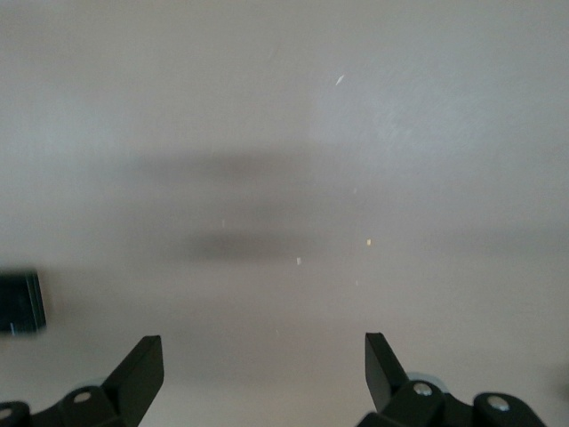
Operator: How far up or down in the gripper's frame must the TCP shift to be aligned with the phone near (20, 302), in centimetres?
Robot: 8.0 down
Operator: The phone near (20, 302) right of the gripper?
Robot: No.
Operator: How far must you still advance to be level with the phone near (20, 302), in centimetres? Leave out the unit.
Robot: 26.1
